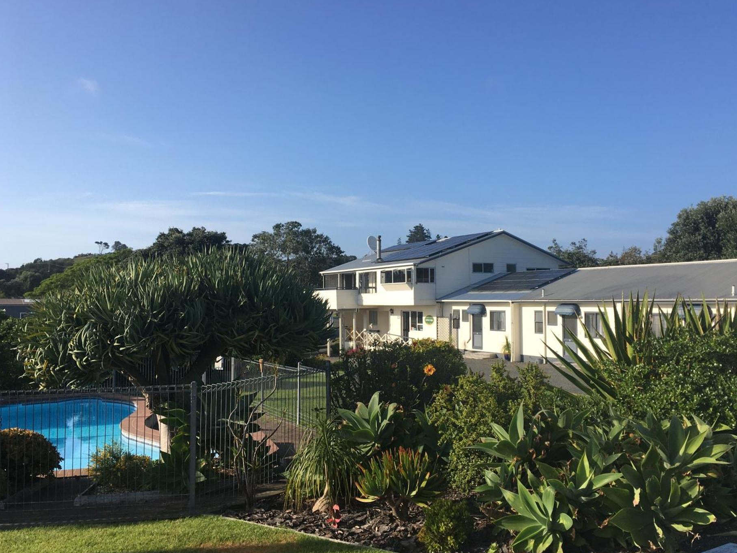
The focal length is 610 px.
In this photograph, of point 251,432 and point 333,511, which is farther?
point 251,432

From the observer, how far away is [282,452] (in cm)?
1000

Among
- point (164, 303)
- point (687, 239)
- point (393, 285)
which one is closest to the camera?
point (164, 303)

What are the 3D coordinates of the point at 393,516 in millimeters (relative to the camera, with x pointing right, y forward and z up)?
(280, 6936, -2707)

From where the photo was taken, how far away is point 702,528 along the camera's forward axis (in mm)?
5923

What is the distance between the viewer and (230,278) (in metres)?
11.1

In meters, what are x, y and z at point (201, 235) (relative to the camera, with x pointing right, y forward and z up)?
(-11.95, 44.08, 2.92)

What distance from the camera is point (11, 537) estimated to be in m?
6.80

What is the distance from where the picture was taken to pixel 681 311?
23511mm

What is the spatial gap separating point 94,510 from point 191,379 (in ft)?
12.7

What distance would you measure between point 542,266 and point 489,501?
118 ft

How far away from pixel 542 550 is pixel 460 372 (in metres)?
5.91

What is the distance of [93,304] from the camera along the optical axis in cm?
1004

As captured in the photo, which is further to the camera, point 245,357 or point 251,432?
point 245,357

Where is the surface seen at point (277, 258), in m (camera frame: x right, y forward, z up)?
(-9.62, 65.11, 1.87)

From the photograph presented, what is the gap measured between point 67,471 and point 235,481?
3.40 metres

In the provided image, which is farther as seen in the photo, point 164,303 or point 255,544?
point 164,303

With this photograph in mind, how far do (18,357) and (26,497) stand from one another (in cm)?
351

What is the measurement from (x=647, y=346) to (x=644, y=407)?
946 millimetres

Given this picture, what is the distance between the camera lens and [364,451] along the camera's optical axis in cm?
762

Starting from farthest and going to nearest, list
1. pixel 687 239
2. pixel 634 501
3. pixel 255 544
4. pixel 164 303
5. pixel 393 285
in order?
1. pixel 687 239
2. pixel 393 285
3. pixel 164 303
4. pixel 255 544
5. pixel 634 501

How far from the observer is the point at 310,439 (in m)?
8.08

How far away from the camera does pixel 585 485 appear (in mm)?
5478
